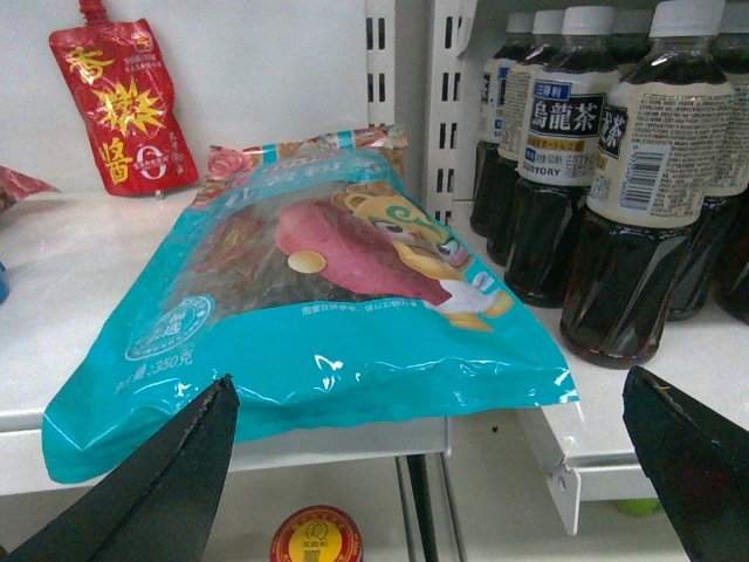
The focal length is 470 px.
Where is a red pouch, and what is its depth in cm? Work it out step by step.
Location: (116, 107)
Edge pixels: (80, 114), (171, 78)
Span in the image = sqrt((171 - 80)^2 + (114 - 78)^2) = 98 px
Physical span ≈ 9.2 cm
Depth = focal length * physical span / span in the image = 470 * 9.2 / 98 = 44.1 cm
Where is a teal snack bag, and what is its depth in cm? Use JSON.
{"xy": [328, 315], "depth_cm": 20.6}
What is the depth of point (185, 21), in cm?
42.1
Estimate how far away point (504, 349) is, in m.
0.20
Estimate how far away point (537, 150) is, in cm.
32.7
